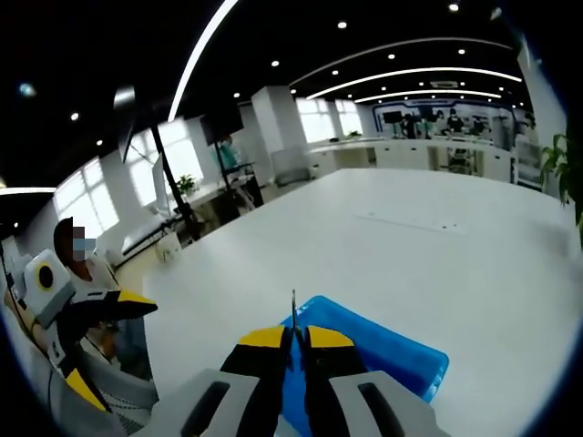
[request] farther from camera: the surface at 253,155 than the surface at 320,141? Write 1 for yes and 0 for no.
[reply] 0
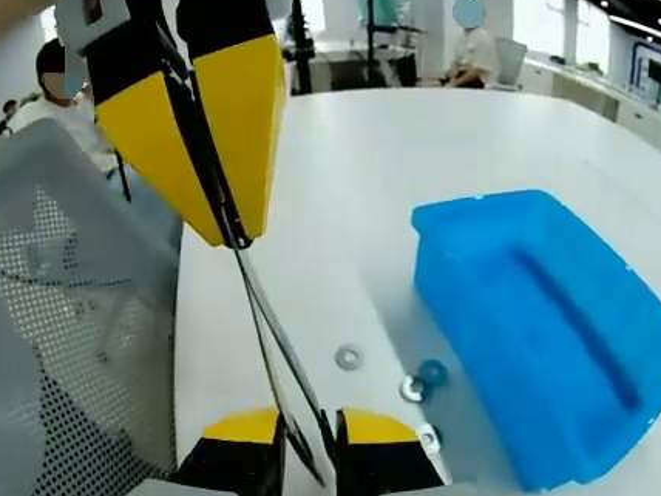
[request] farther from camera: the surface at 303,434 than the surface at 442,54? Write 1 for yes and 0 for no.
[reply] 0
